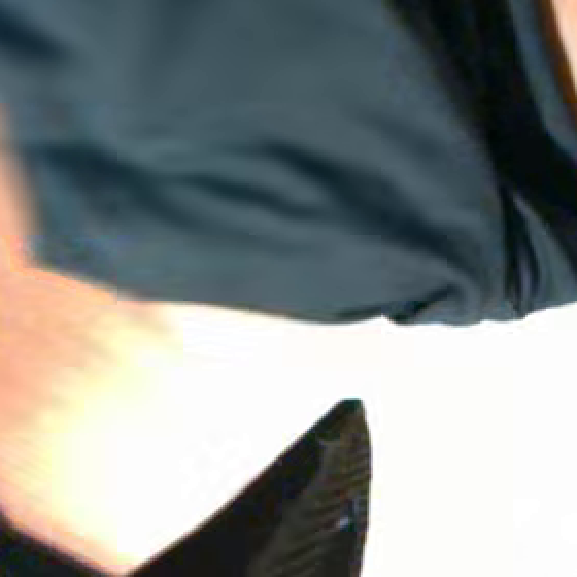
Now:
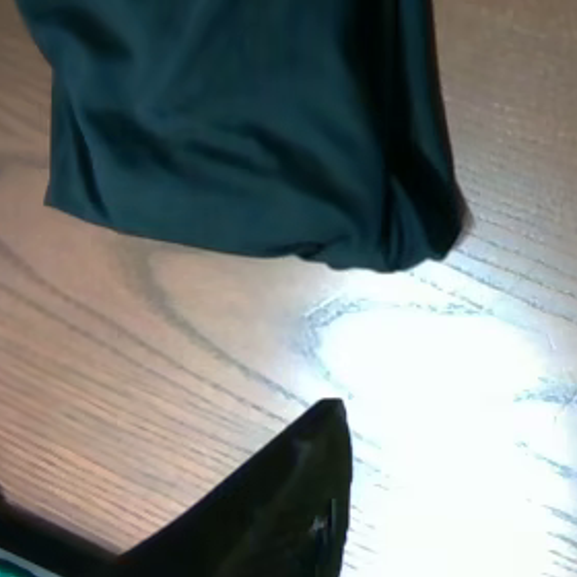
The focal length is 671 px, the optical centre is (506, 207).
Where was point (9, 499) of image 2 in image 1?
[18, 524]
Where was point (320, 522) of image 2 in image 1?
on the gripper
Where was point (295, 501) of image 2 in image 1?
on the gripper
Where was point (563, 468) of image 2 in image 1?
out of view
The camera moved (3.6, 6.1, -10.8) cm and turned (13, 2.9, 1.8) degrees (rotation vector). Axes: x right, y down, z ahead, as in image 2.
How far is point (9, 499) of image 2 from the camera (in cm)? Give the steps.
Same point in image 1: (18, 524)
Lens distortion: too large to triangulate
Depth by eye ≈ 36.9 cm
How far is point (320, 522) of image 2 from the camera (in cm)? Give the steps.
Same point in image 1: it moves with the camera, so can't triangulate
Depth by eye ≈ 8.0 cm
